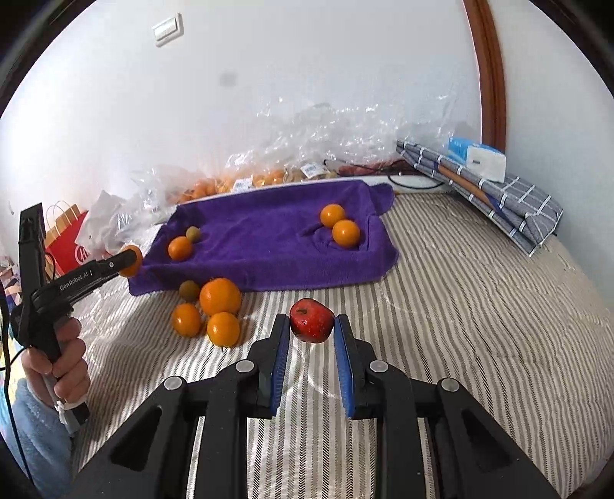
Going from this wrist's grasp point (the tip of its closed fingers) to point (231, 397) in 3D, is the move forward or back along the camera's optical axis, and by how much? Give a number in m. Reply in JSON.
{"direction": "back", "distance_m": 0.069}

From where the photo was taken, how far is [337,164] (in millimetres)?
469

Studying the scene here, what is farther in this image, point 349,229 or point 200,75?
point 200,75

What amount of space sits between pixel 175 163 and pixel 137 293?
428 mm

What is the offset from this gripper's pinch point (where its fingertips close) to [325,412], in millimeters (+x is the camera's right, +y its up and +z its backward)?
(9, -73, -17)

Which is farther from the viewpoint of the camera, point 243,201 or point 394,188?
point 243,201

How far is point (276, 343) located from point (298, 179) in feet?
1.318

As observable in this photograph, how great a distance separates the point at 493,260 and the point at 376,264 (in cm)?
16.4

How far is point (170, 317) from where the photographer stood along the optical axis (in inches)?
9.62

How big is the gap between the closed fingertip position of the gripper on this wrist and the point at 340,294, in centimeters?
11.2

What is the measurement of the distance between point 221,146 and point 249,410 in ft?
1.983

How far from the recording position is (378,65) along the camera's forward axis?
0.390 m

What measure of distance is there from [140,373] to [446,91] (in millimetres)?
778

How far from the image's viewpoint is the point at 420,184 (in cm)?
37.0

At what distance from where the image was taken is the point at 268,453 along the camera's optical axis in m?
0.124

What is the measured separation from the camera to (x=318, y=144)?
1.507 ft

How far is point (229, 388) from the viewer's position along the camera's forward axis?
65 millimetres

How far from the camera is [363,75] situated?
0.408 metres

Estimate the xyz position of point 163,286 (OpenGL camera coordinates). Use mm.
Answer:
(-205, -36, -280)

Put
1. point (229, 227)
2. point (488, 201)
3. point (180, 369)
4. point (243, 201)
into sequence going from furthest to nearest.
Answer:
point (243, 201) > point (229, 227) > point (488, 201) > point (180, 369)

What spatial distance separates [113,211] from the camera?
49.3 centimetres

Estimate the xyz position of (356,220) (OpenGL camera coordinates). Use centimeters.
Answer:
(6.2, 5.6, -31.9)

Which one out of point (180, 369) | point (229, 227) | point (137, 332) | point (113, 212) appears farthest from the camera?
point (113, 212)

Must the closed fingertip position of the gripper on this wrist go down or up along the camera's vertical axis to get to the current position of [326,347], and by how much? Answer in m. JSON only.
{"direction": "down", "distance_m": 0.037}

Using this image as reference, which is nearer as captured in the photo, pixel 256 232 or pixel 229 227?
pixel 256 232

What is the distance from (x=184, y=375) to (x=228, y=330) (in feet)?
0.215

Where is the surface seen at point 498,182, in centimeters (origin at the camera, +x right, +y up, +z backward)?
(35.4, 14.8, -32.7)
